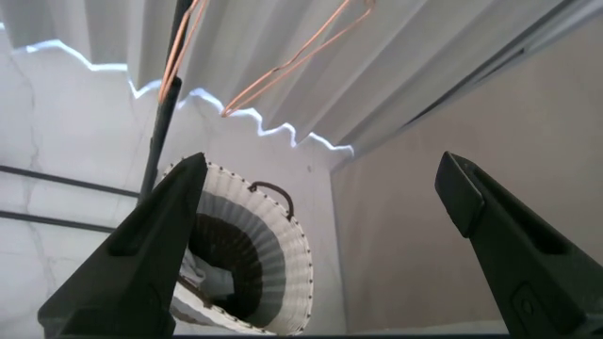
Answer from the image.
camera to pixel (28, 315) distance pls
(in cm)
84.7 cm

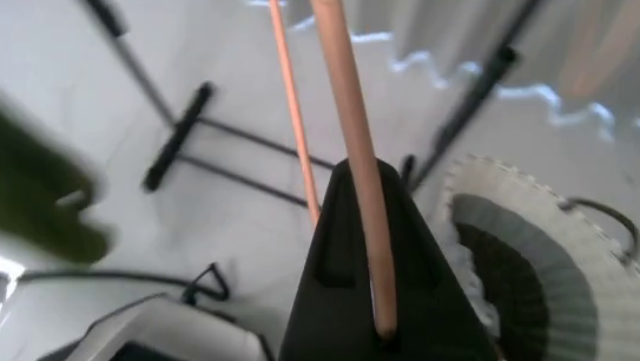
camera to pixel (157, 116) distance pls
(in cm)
128.7 cm

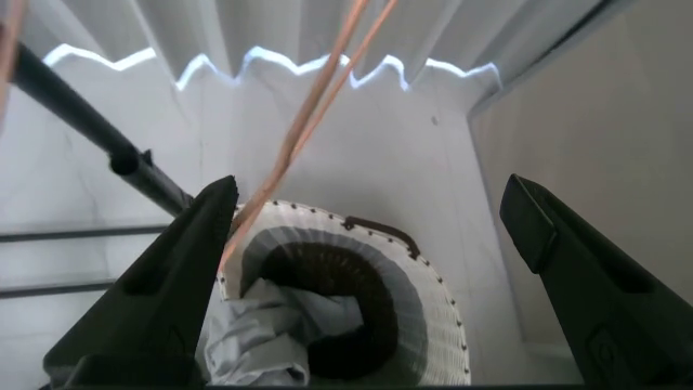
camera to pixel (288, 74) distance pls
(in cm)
119.1 cm

